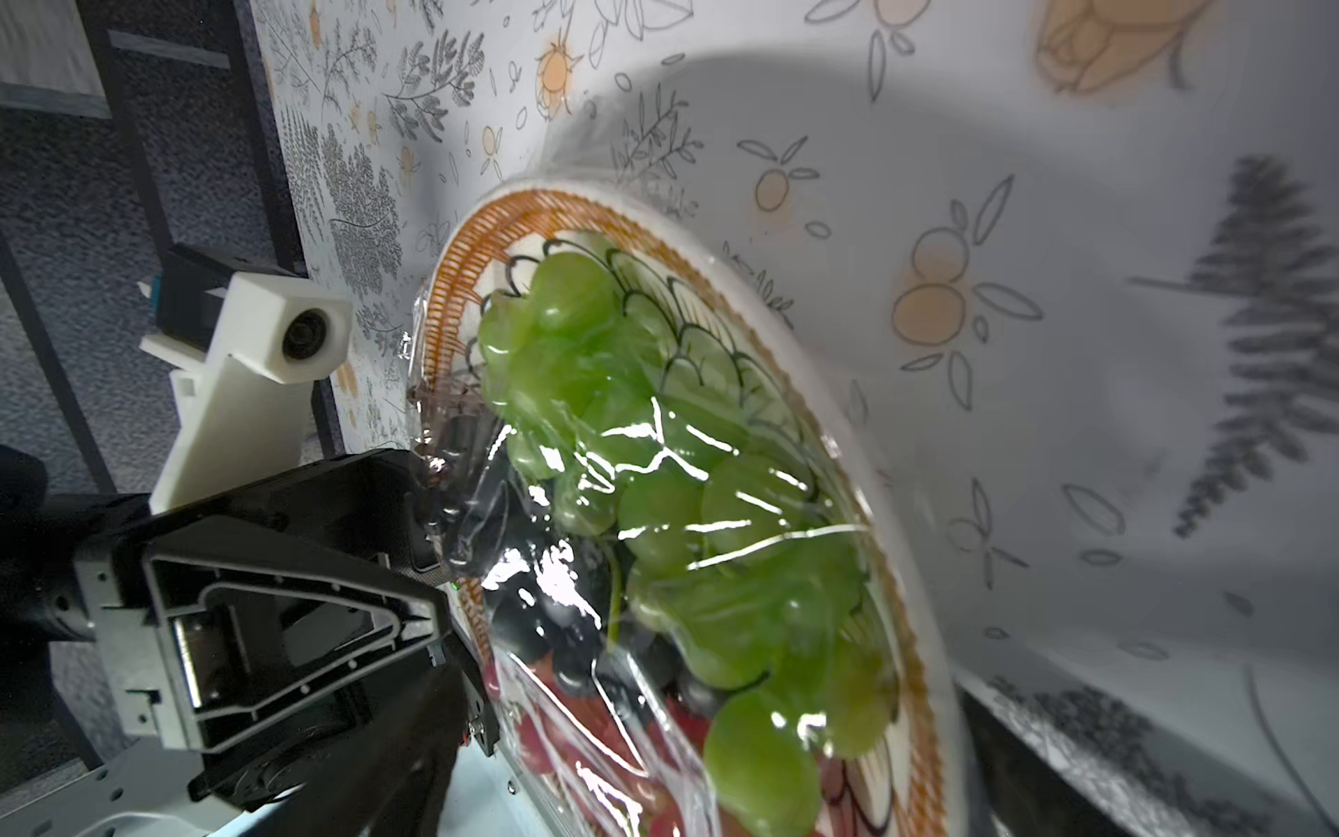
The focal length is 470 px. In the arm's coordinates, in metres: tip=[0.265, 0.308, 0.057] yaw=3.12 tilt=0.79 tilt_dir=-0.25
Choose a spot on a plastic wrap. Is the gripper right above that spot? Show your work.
Plastic wrap: pixel (579, 451)
Spot straight below the gripper: (800, 582)
Offset right in the picture ~ -0.036 m
Offset up in the picture ~ 0.037 m
Picture right, in the arm's axes = (cos(yaw), sin(yaw)) = (cos(3.12), sin(3.12)) = (-1.000, 0.022)
Picture up, in the arm's axes = (-sin(yaw), cos(yaw)) = (-0.022, -1.000)
Move = offset right * picture right + offset up * picture up = -0.036 * (-1.000, 0.022) + 0.037 * (-0.022, -1.000) = (0.035, -0.038) m
Goal = tip + move = (0.265, 0.308) + (0.035, -0.038) = (0.300, 0.270) m
Distance to move = sqrt(0.035**2 + (-0.038)**2) = 0.052 m
Lined up (within 0.02 m)? 0.052 >= 0.02, so no
